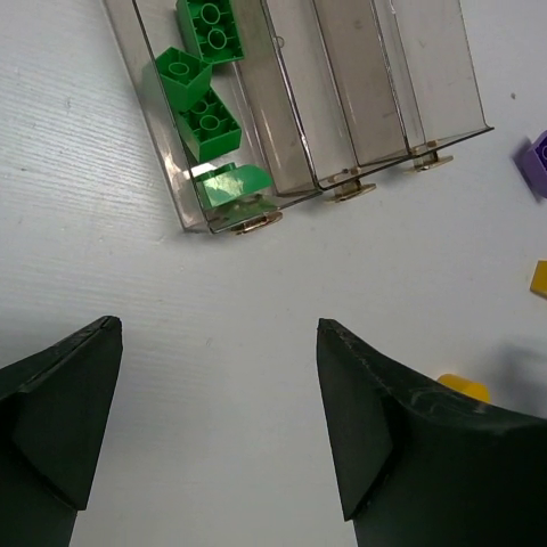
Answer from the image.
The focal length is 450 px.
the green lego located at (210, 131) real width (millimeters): 37
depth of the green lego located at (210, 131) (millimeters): 294
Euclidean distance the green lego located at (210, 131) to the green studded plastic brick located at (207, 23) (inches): 2.8
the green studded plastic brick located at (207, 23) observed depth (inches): 11.5
